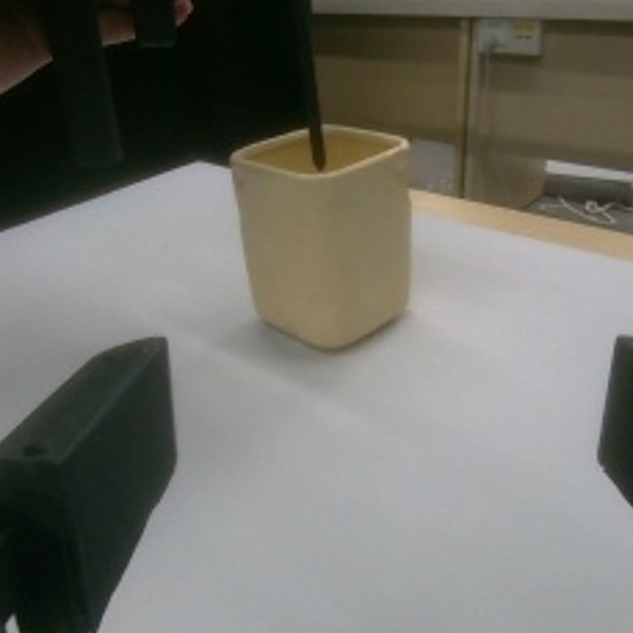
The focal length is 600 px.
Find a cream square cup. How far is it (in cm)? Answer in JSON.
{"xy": [324, 216], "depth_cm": 30.7}
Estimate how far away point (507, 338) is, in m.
0.360
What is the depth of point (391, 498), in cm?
26.3
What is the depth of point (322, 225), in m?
0.310
